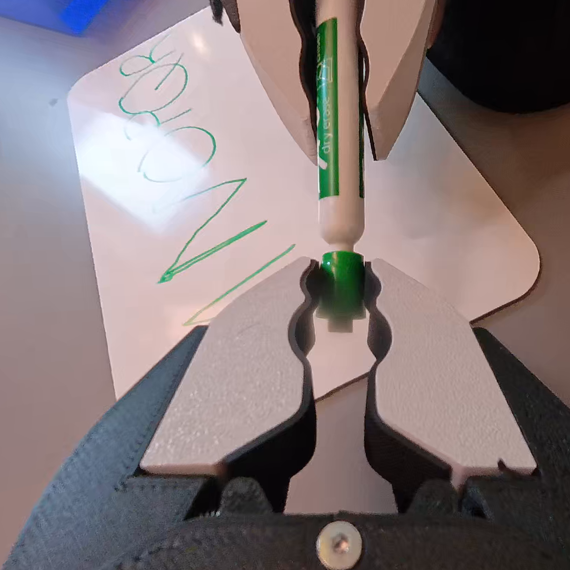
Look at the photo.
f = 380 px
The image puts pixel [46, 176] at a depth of thirty-two centimetres.
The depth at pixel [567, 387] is fourteen centimetres.
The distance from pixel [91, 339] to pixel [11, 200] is fifteen centimetres.
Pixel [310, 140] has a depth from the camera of fifteen centimetres.
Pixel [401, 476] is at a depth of seven centimetres.
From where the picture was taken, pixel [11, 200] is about thirty-two centimetres away.
